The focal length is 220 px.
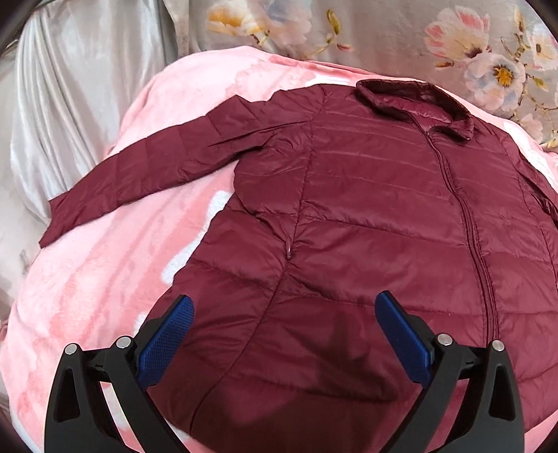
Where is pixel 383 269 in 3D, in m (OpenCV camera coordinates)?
(0.077, 0.031, 0.148)

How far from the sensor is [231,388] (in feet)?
0.323

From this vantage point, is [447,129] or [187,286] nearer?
[187,286]

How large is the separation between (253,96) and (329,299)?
1.253 feet

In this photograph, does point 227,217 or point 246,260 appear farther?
point 227,217

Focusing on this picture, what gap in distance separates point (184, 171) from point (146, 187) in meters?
0.057

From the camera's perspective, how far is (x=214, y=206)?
0.731 ft

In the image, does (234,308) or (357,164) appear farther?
(357,164)

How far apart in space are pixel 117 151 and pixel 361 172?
0.427 metres

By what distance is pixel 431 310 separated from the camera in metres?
0.122

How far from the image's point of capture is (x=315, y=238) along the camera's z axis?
174 mm

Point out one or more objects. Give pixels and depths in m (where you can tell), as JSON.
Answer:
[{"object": "pink blanket", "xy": [102, 283], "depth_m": 0.178}, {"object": "satin drape", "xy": [66, 103]}]

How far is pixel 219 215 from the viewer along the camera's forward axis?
0.201 meters

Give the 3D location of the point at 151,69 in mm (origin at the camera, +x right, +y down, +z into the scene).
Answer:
(-332, -409, 396)

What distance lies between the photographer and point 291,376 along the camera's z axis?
0.350 ft

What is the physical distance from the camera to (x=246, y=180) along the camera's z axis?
0.229 meters

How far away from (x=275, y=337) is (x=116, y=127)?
53.6 cm

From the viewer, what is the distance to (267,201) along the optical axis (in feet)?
0.665
